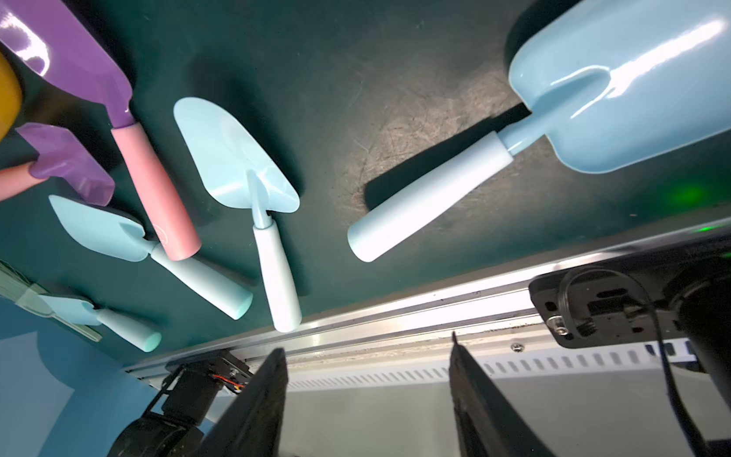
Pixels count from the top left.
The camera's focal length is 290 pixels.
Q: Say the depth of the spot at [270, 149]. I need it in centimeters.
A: 19 cm
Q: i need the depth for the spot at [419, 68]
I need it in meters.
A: 0.14 m
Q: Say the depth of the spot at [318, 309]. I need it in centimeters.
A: 30 cm
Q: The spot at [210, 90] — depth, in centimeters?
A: 17 cm
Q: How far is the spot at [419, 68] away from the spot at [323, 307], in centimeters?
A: 22 cm
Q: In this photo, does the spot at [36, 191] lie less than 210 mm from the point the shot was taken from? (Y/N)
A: N
